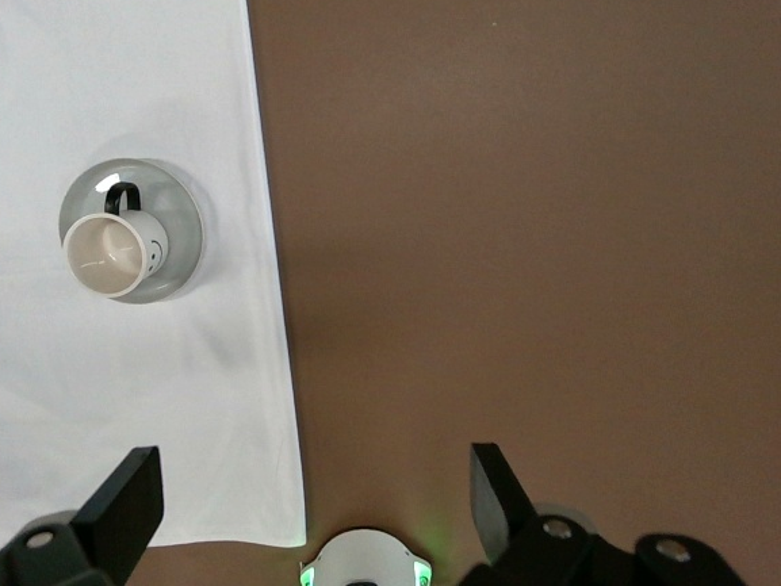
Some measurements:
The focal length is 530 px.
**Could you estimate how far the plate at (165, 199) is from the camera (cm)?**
65.1

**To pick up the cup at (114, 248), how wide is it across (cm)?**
11.0

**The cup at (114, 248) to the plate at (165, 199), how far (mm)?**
85

